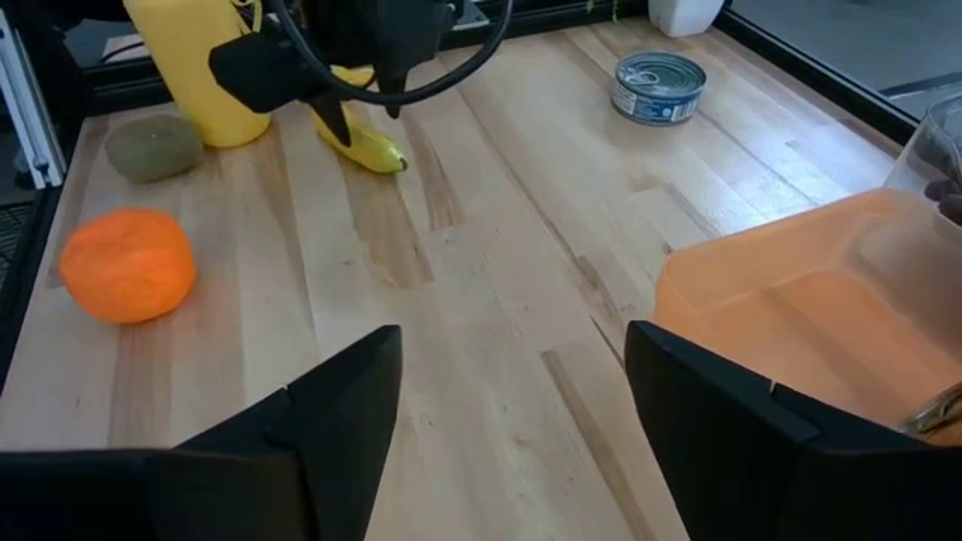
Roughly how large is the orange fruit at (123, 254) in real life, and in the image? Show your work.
Actual size: about 7.1 cm
Edges: (110, 214), (145, 319)
Size in pixels = sqrt((145 - 110)^2 + (319 - 214)^2) = 111 px
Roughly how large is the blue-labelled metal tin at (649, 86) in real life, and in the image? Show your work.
Actual size: about 7.9 cm
Edges: (616, 81), (700, 96)
Size in pixels = sqrt((700 - 616)^2 + (96 - 81)^2) = 85 px
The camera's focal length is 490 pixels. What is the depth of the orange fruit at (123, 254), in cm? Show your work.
Distance from the camera = focal length * actual size / size in pixels = 490 * 7.1 / 111 = 31.3 cm
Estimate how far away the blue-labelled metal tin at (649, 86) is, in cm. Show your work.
Distance from the camera = focal length * actual size / size in pixels = 490 * 7.9 / 85 = 45.5 cm
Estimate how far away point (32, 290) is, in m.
0.348
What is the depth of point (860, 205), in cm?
30.9
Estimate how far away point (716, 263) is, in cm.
29.4
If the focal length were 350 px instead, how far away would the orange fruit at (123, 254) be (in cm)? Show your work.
Distance from the camera = focal length * actual size / size in pixels = 350 * 7.1 / 111 = 22.4 cm
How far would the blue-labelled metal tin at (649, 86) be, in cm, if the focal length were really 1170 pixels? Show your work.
Distance from the camera = focal length * actual size / size in pixels = 1170 * 7.9 / 85 = 108.7 cm
